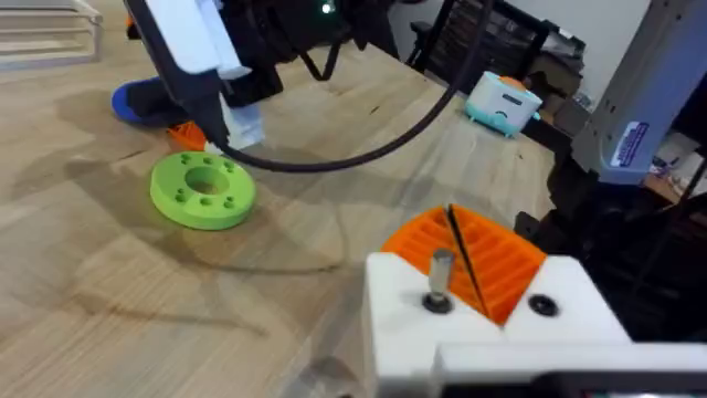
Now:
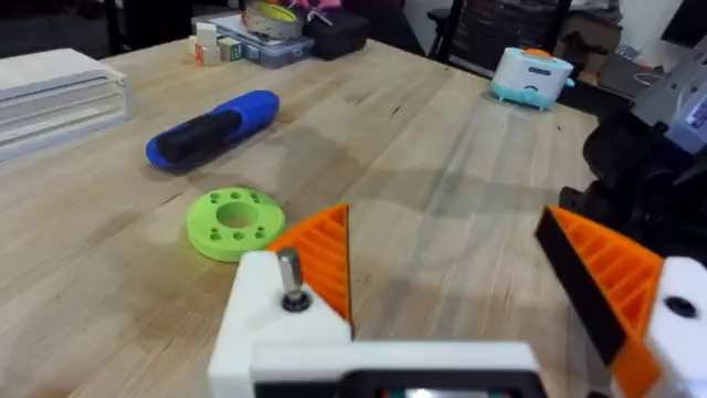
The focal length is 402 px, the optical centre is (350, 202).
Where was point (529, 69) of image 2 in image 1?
[503, 95]
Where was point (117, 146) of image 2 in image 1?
[79, 87]
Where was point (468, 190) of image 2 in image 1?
[435, 199]
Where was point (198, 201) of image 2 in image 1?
[166, 159]
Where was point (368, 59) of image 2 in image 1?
[351, 54]
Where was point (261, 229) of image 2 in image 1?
[230, 199]
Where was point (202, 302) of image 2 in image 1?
[158, 267]
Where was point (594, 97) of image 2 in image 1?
[551, 135]
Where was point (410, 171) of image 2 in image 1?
[382, 171]
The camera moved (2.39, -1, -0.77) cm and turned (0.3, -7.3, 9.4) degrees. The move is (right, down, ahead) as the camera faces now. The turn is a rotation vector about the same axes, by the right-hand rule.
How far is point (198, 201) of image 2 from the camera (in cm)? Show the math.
In image 1: (166, 159)
Lens distortion: small
Corrected for the turn = (166, 159) rotated by (-0.3, 7.3, -9.4) degrees = (221, 188)
Shift in x = 221 - 198 = 23 px
Pixels from centre = 221 - 350 = -129 px
Depth = (focal length * move right - pixels from centre * move ahead) / shift = (402 * 2.39 - (-129) * (-0.77)) / 23 = (960.78 - 99.33) / 23 = 861.45 / 23 = 37.5 cm
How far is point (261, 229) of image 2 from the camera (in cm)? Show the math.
In image 1: (230, 199)
Lens distortion: small
Corrected for the turn = (230, 199) rotated by (-0.3, 7.3, -9.4) degrees = (285, 216)
Shift in x = 285 - 261 = 24 px
Pixels from centre = 285 - 350 = -65 px
Depth = (focal length * move right - pixels from centre * move ahead) / shift = (402 * 2.39 - (-65) * (-0.77)) / 24 = (960.78 - 50.05) / 24 = 910.73 / 24 = 37.9 cm
